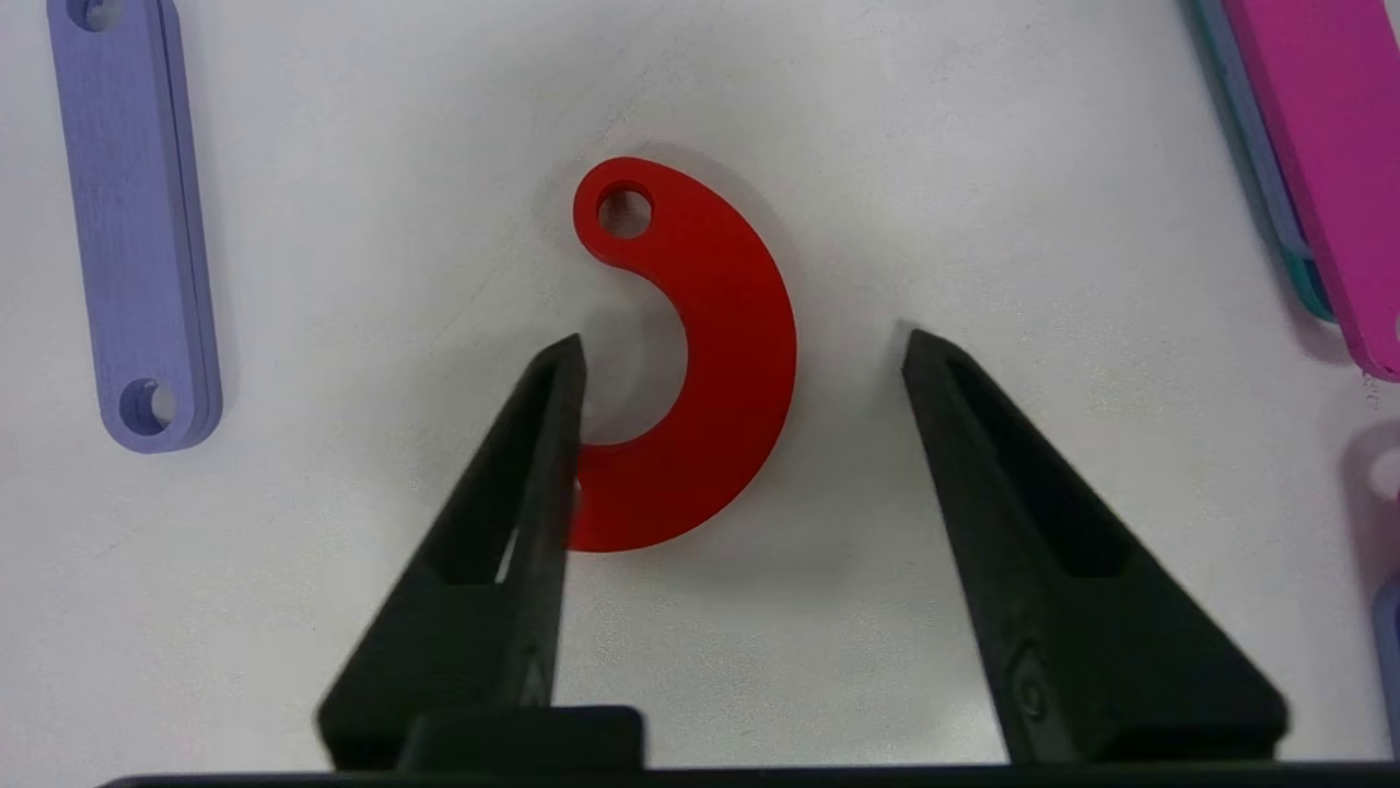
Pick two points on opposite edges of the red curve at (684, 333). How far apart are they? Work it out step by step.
True size ≈ 6.1 cm
Edges: (683, 533), (685, 174)
Size in pixels = √((685 − 683)² + (533 − 174)²) = 359 px
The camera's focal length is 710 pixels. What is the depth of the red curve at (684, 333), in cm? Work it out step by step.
Depth = focal length × true size / size in pixels = 710 × 6.1 / 359 = 12.1 cm
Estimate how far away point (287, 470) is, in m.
0.131
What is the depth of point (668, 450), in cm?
12.0
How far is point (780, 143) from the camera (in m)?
0.125
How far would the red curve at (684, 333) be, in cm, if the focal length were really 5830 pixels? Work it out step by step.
Depth = focal length × true size / size in pixels = 5830 × 6.1 / 359 = 99.1 cm
